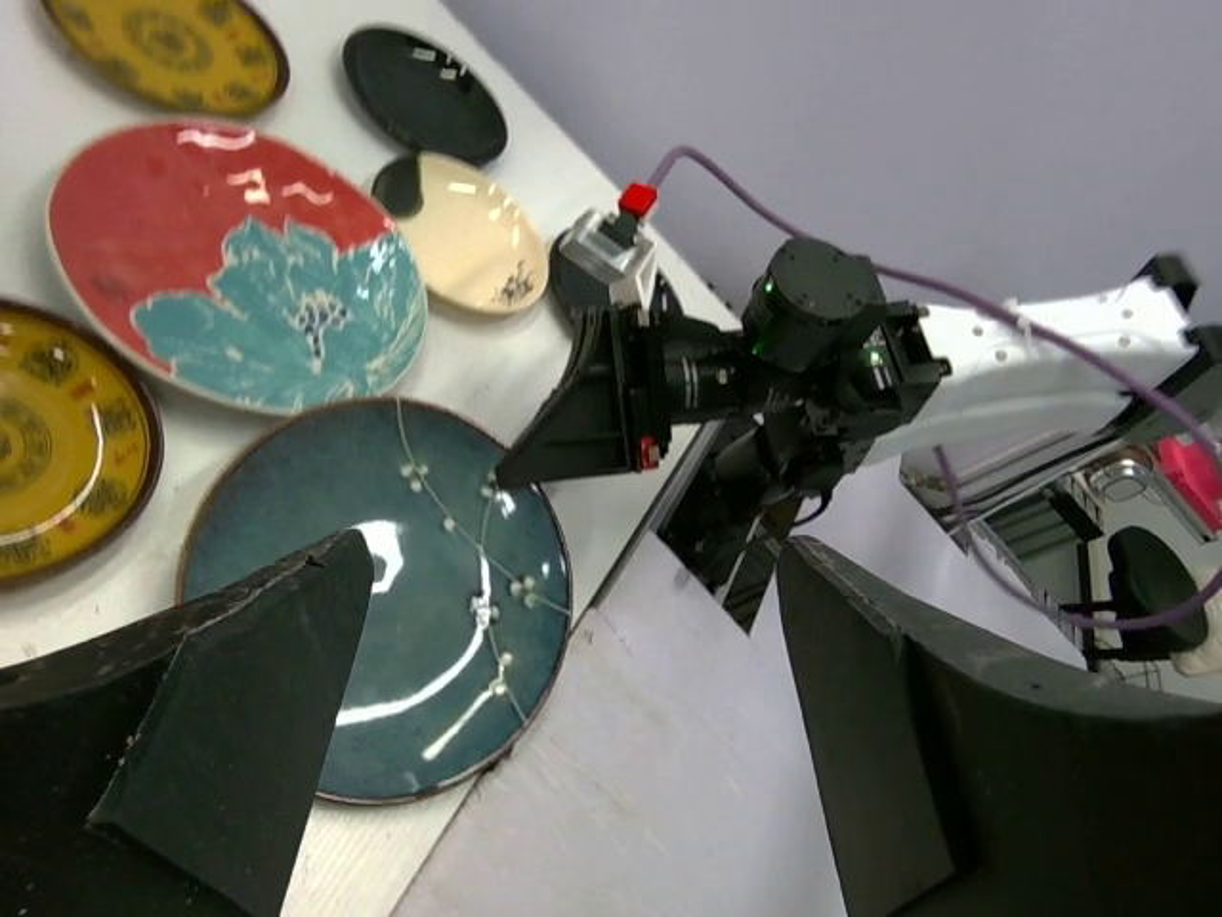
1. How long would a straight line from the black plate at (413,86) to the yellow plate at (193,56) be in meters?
Going straight from the black plate at (413,86) to the yellow plate at (193,56) covers 0.180 meters.
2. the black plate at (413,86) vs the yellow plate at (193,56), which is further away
Of the black plate at (413,86) and the yellow plate at (193,56), the one farther from the camera is the black plate.
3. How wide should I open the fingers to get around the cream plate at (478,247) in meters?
From the image, the width of the cream plate at (478,247) is estimated at 0.121 meters.
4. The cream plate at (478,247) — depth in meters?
The distance from the camera to the cream plate at (478,247) is 0.608 meters.
